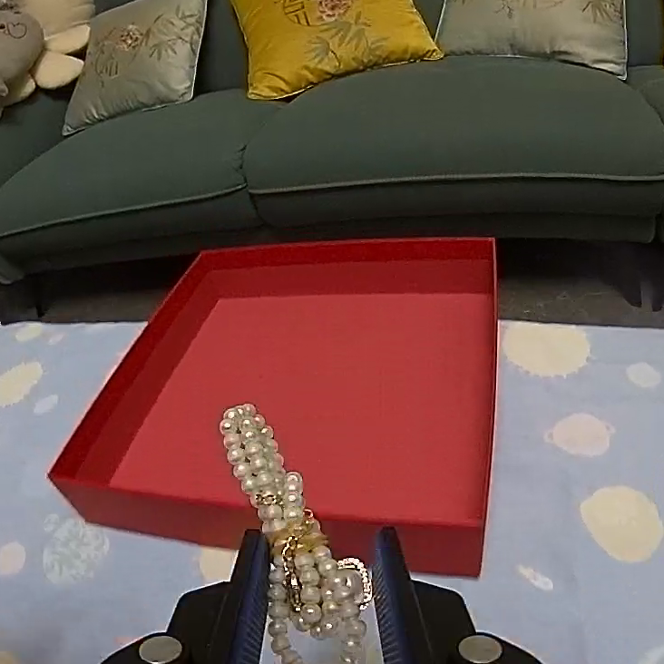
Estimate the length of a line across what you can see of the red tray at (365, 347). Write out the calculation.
Real span ≈ 24.8 cm
Opposite edges: (112, 375), (494, 409)
Span in the image = √((494 − 112)² + (409 − 375)²) = 384 px
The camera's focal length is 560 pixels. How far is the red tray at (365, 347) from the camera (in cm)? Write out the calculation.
Distance = focal length × real span ÷ span in the image = 560 × 24.8 ÷ 384 = 36.2 cm
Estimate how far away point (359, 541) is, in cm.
24.8
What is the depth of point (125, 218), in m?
0.992
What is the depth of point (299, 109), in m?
0.927
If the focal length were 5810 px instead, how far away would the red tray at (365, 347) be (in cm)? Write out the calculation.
Distance = focal length × real span ÷ span in the image = 5810 × 24.8 ÷ 384 = 375.2 cm
